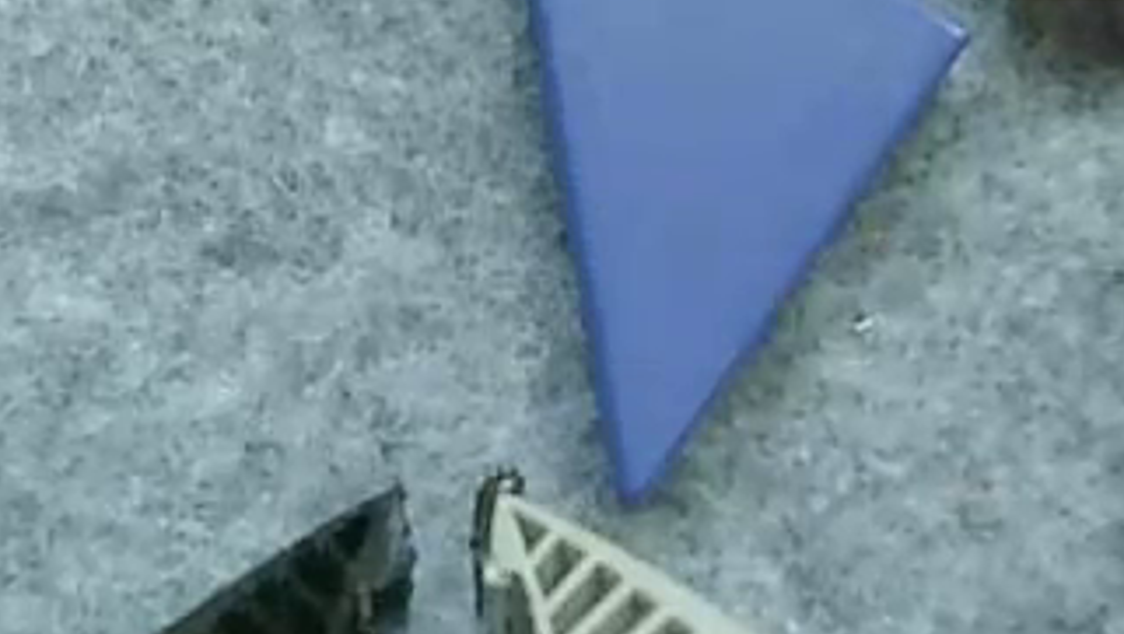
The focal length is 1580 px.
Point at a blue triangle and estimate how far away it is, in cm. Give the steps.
Position in the image: (744, 64)
Edges: (547, 113), (960, 38)
Span in pixels = sqrt((960 - 547)^2 + (113 - 38)^2) = 420 px
True span: about 3.3 cm
Depth = focal length * true span / span in pixels = 1580 * 3.3 / 420 = 12.4 cm
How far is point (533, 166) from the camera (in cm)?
13.5
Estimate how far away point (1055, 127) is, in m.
0.133
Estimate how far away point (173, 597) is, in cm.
13.4
